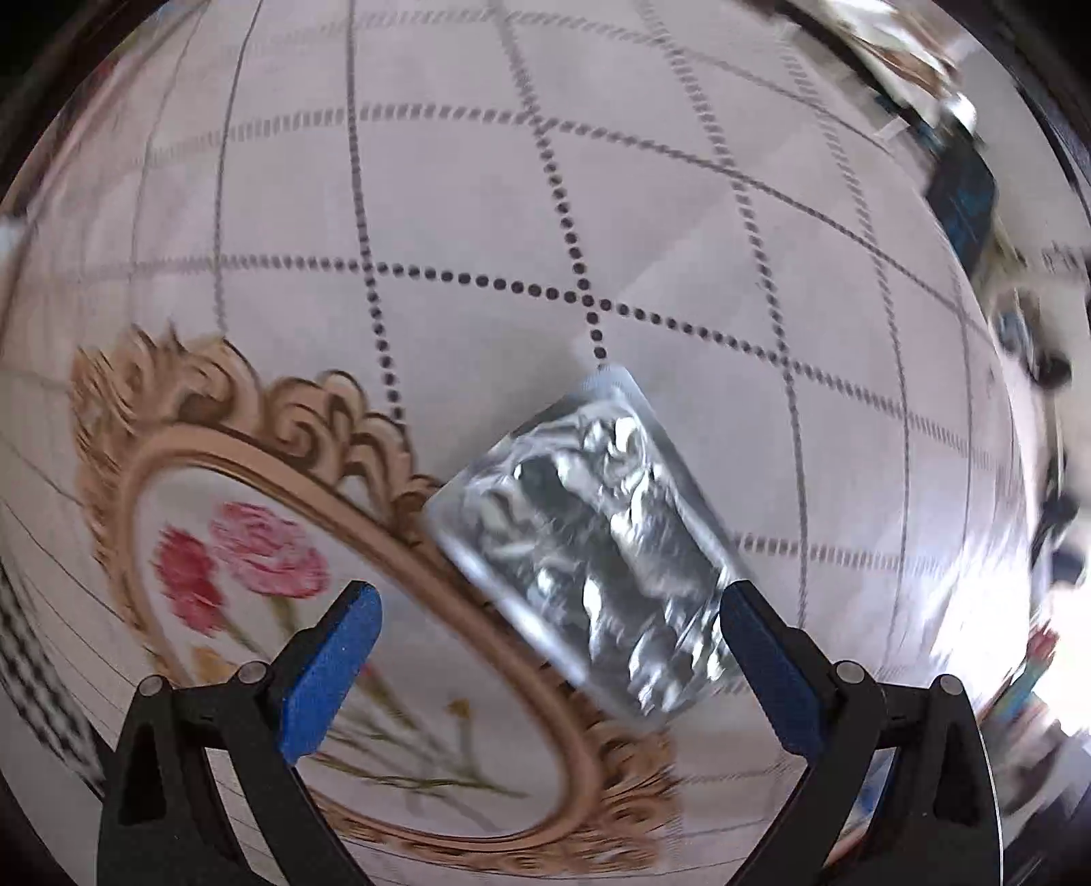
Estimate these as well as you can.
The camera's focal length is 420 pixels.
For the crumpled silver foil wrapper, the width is 0.068 m.
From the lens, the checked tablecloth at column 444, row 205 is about 0.102 m away.
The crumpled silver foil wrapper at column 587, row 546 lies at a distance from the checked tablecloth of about 0.107 m.
